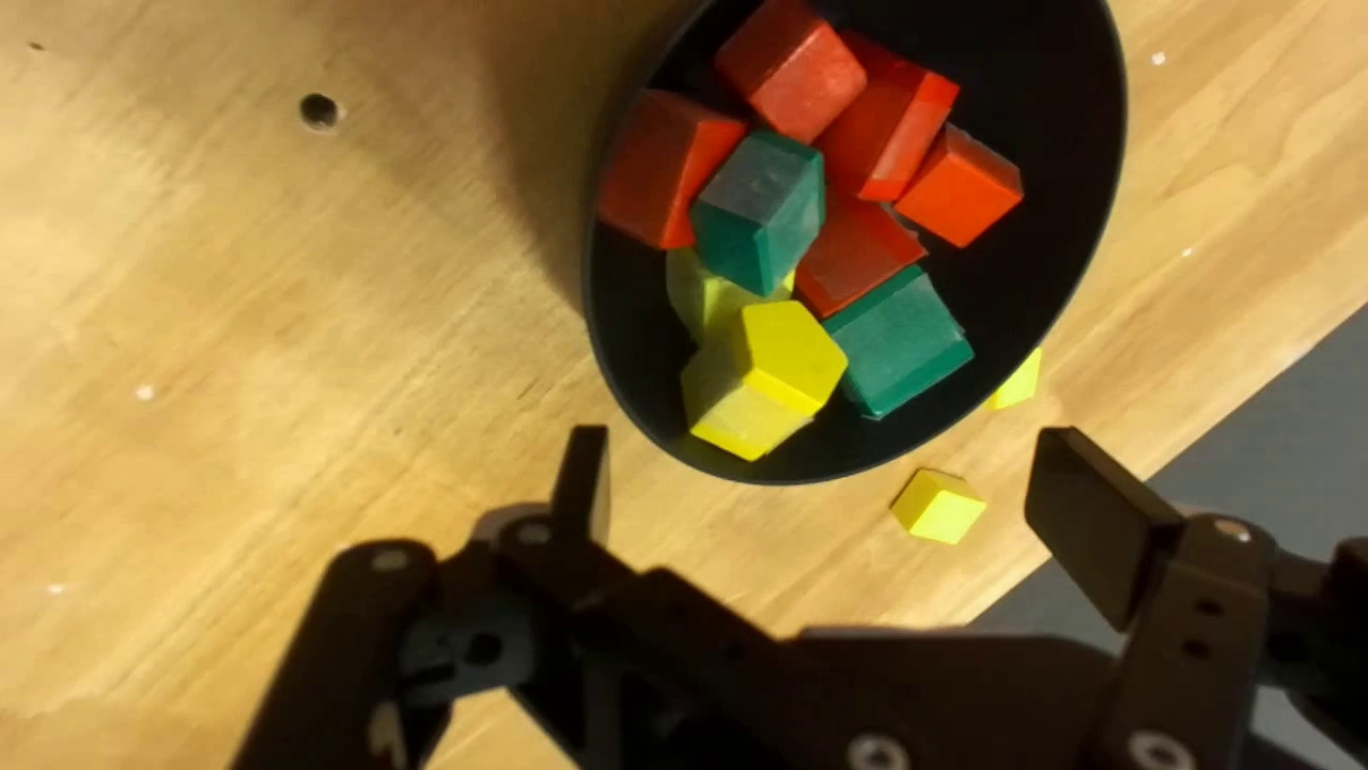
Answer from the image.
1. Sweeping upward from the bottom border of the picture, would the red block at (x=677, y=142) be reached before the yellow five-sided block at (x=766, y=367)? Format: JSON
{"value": "no"}
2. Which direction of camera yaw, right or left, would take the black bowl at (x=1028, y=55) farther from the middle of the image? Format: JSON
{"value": "left"}
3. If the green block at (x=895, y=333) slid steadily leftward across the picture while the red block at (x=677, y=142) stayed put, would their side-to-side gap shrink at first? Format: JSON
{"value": "yes"}
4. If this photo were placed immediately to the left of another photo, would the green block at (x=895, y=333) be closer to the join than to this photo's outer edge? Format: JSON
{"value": "yes"}
